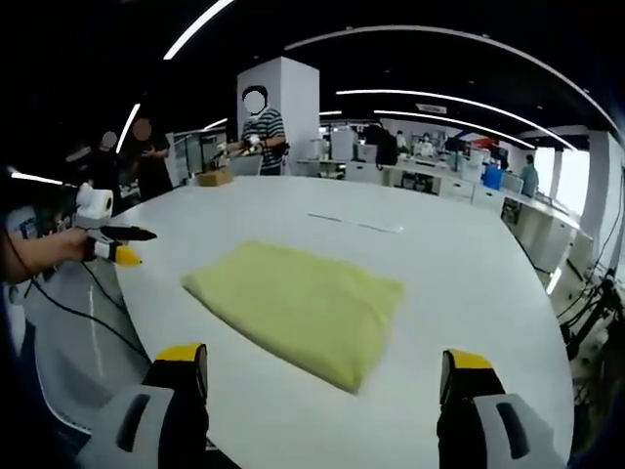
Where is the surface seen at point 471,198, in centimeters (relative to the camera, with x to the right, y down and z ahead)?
(167.3, -58.7, 180.9)

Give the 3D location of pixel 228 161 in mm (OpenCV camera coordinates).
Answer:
(-853, -825, 1633)

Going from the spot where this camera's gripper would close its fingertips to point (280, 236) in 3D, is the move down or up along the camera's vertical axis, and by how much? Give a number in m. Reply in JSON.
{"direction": "up", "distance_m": 0.092}

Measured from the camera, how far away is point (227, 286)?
343 mm

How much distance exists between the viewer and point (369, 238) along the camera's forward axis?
0.503m

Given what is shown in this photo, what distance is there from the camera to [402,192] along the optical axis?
0.922m

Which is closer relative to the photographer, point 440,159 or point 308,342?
point 308,342

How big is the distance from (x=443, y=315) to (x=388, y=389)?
0.494 feet

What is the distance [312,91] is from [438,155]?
3599mm

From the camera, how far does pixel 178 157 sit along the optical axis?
427.3 cm

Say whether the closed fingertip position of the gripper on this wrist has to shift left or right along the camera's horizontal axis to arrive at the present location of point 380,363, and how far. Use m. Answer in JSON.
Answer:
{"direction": "right", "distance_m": 0.056}

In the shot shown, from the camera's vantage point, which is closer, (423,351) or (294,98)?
(423,351)

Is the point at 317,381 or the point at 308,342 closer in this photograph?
the point at 317,381

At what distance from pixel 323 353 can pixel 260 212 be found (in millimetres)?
574

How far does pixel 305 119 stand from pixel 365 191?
265.5cm

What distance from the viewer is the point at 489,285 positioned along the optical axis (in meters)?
0.304

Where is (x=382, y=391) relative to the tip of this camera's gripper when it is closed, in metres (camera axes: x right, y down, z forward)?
(0.053, 0.092, 0.047)

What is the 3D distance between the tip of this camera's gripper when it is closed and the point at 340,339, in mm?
135

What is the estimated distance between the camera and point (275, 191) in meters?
0.973

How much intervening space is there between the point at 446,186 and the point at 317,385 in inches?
94.50

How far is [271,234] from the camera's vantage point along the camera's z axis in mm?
534

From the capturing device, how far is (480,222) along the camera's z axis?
62.1 cm

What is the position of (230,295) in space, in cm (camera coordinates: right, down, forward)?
(-15.3, 7.5, 32.4)

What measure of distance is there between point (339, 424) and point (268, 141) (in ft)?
5.954

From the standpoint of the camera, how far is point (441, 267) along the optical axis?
0.381m

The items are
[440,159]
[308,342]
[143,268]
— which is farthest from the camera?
[440,159]

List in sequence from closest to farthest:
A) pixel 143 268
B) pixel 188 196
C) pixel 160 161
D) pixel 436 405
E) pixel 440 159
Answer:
pixel 436 405, pixel 143 268, pixel 188 196, pixel 160 161, pixel 440 159
